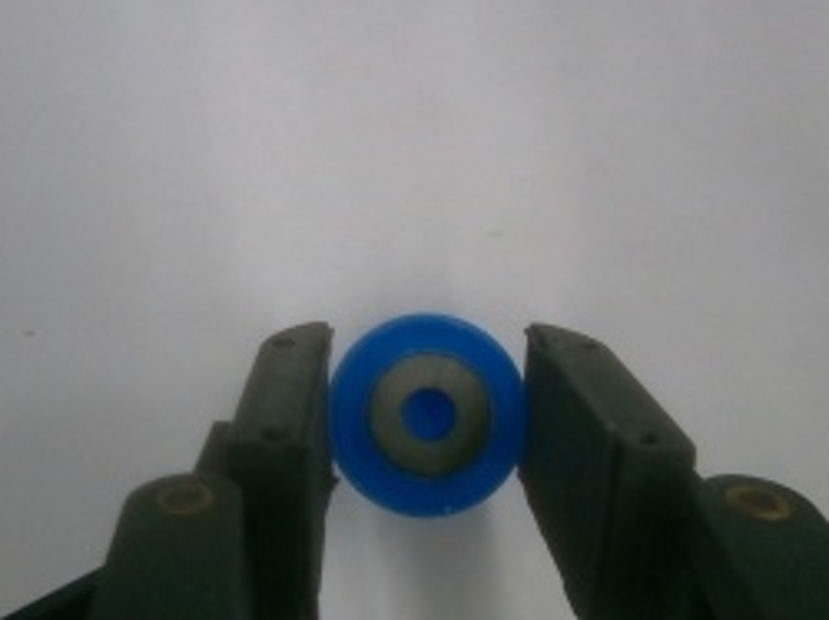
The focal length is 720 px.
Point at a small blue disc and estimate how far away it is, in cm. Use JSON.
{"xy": [416, 339], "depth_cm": 8.8}
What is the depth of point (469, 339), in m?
0.087
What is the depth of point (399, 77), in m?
0.138
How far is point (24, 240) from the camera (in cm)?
13.4
